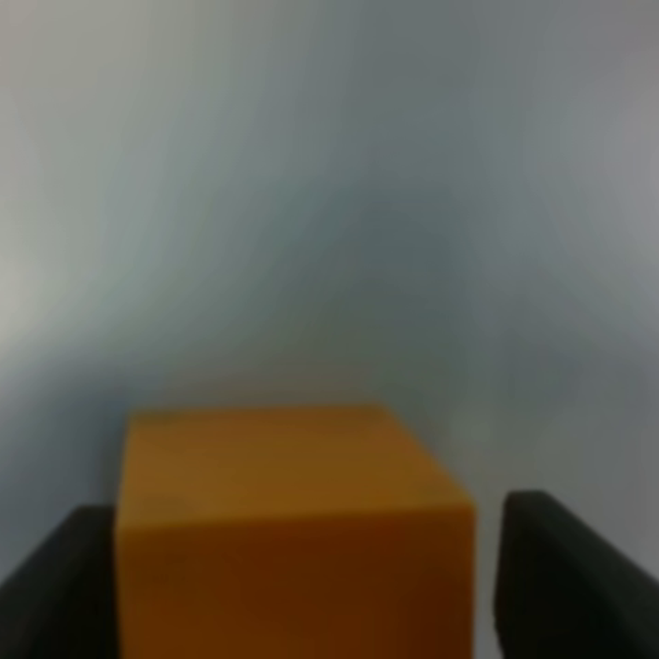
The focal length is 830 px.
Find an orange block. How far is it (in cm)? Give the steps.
Location: (290, 532)
Opposite edges: (117, 532), (472, 532)
Apparent span = 472 - 117 = 355 px
Actual span ≈ 4.1 cm
Depth = focal length * actual span / apparent span = 830 * 4.1 / 355 = 9.6 cm
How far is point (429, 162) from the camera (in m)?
0.13
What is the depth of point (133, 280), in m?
0.13
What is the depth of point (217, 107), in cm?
12.5
